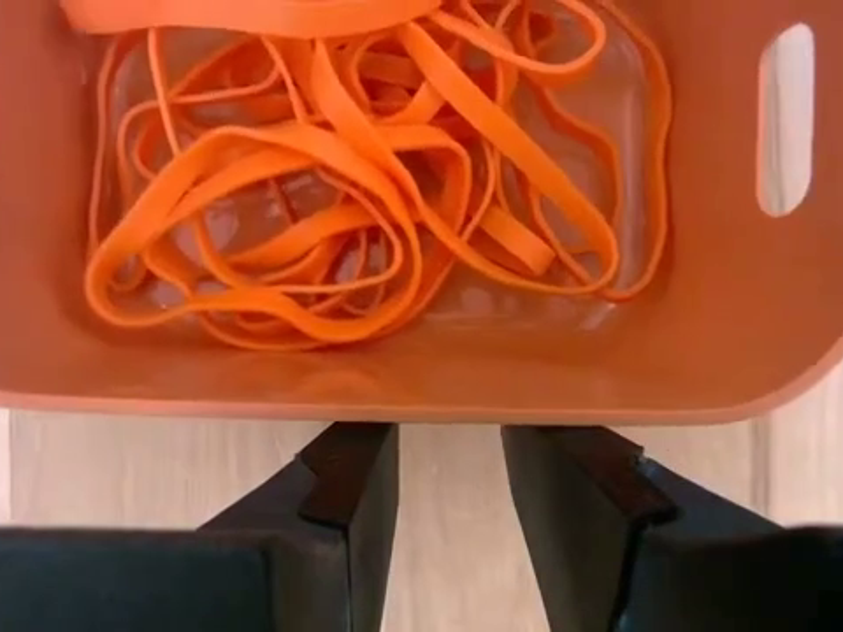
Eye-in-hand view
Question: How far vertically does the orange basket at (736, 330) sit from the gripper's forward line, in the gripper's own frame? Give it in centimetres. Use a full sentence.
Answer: From the hand camera's perspective, the orange basket is offset from the gripper centerline by 1.9 cm up.

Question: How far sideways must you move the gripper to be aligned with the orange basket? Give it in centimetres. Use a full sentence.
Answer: Lining my fingers up with the orange basket takes a sideways move of 5.0 cm to the right.

